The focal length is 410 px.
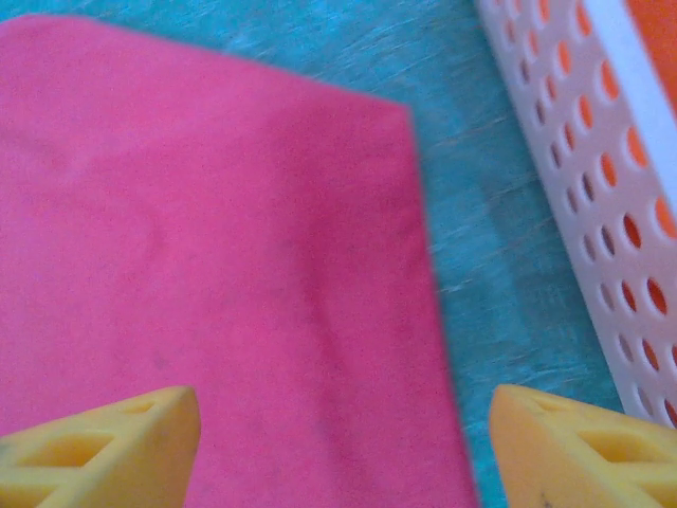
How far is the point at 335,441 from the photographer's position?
0.154 m

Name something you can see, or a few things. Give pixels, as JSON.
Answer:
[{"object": "basket wall", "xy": [592, 180]}]

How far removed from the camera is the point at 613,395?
13.4 cm

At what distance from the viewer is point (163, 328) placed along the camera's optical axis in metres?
0.178

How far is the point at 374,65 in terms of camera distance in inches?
6.63

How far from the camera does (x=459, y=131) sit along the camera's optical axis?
0.514 ft

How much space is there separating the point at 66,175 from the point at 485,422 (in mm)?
218

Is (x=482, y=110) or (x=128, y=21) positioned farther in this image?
(x=128, y=21)

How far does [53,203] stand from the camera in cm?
20.2

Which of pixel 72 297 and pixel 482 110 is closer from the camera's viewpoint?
pixel 482 110

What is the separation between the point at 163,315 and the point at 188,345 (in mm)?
18

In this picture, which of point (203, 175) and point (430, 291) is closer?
point (430, 291)

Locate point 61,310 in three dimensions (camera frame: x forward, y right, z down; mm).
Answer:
(193, -133, 28)

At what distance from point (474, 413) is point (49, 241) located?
207 mm

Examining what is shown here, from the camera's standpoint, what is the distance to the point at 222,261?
0.574ft

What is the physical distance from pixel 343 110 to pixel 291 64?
0.033 meters

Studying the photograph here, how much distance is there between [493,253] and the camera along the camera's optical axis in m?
0.148

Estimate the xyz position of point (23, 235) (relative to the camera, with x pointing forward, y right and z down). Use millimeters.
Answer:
(205, -160, -8)
